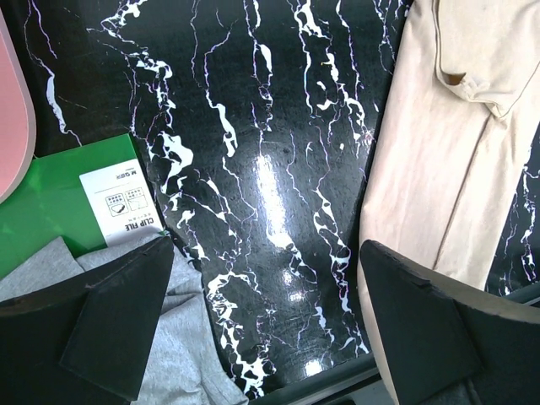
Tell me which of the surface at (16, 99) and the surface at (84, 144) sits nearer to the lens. the surface at (16, 99)
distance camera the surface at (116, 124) ~30.0cm
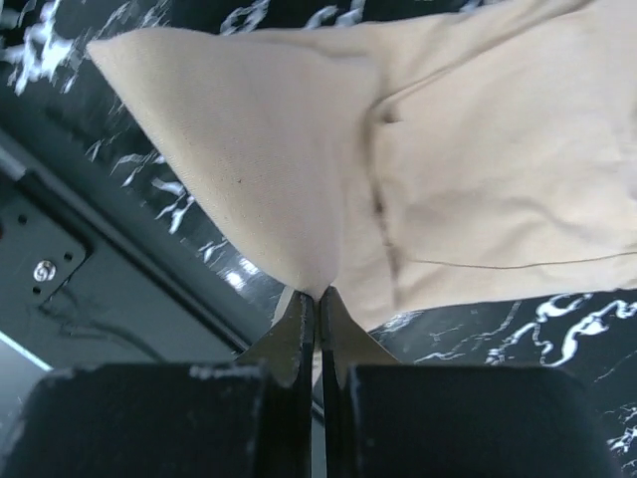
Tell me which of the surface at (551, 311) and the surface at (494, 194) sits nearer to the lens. the surface at (494, 194)
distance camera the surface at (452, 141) ~28.3cm
